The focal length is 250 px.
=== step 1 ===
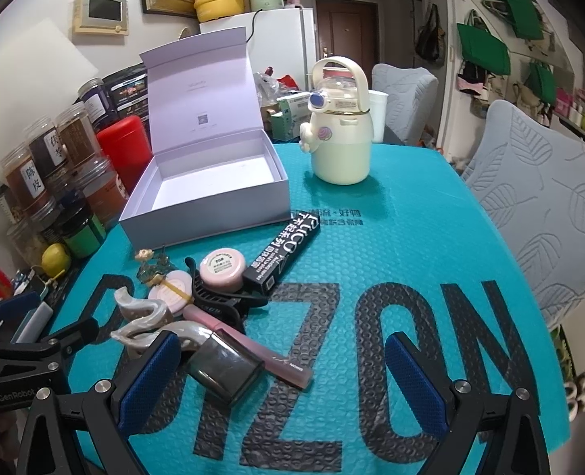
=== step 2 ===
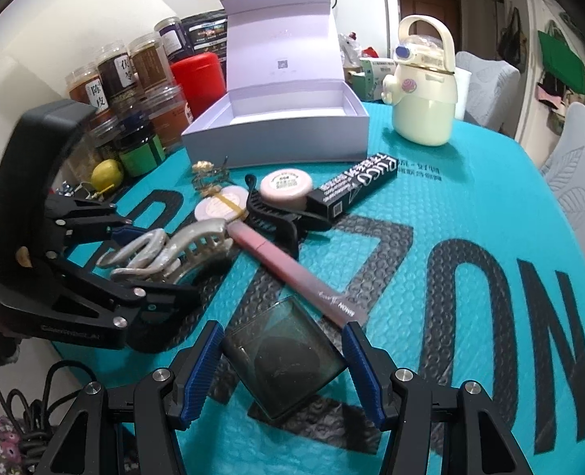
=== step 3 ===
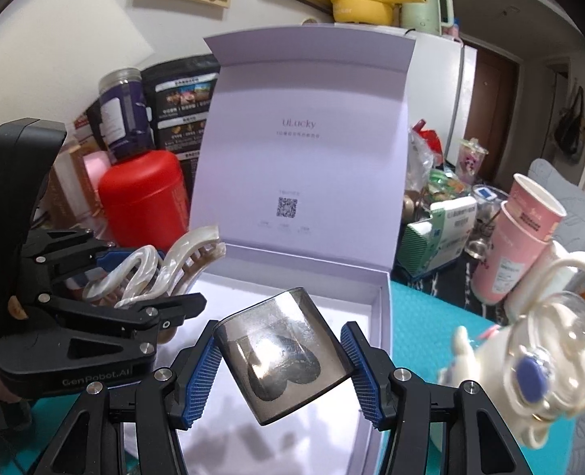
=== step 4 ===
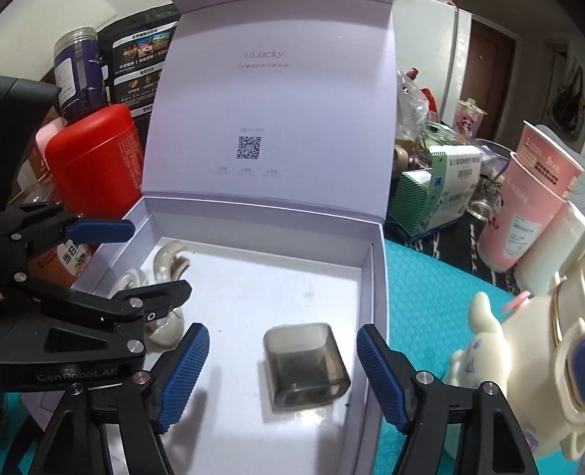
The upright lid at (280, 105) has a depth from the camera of 17.6 cm.
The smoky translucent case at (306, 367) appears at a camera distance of 12.1 cm.
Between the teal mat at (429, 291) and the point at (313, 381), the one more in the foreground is the point at (313, 381).
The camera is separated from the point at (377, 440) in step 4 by 7.8 cm.
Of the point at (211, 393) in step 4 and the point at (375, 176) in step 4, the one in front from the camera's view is the point at (211, 393) in step 4.
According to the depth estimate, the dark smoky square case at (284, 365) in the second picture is 8.8 cm from the camera.
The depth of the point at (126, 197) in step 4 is 19.6 cm.
